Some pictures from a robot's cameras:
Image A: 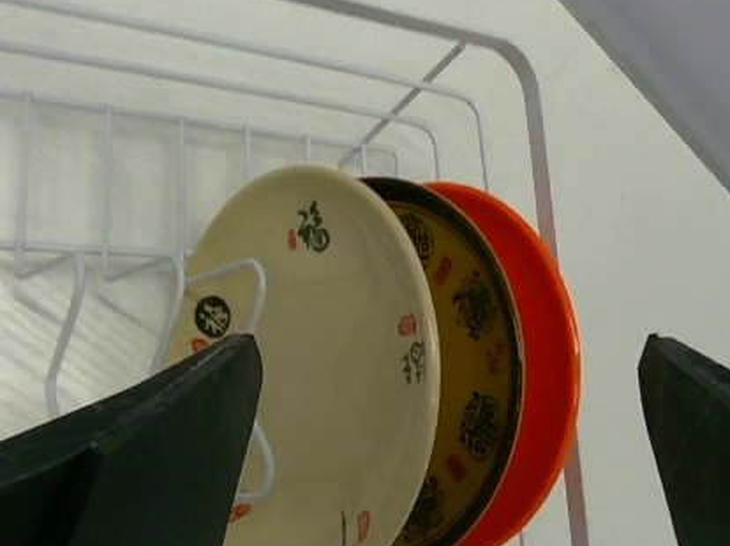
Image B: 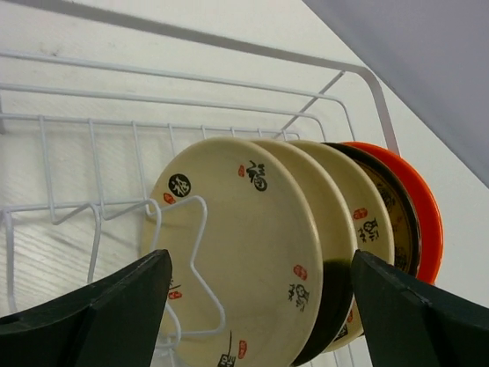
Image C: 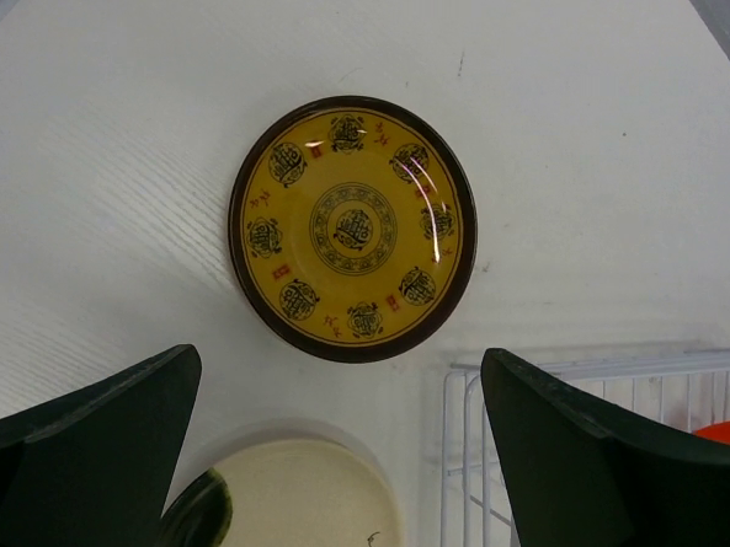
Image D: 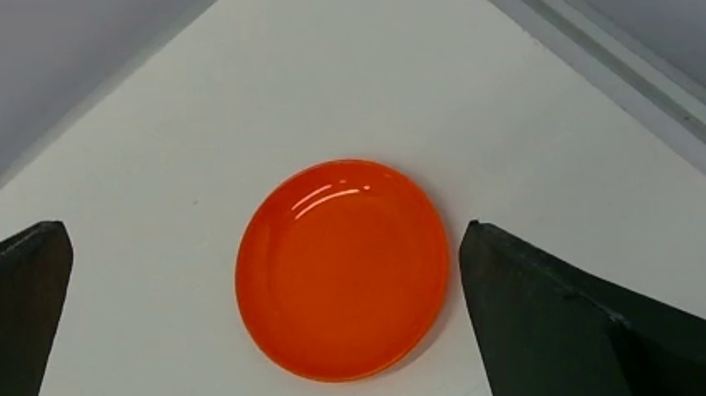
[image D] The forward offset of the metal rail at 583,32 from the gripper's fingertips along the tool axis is 27.7 cm.
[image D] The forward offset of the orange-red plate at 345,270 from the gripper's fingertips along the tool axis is 14.6 cm.
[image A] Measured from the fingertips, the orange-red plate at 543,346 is 9.7 cm away.
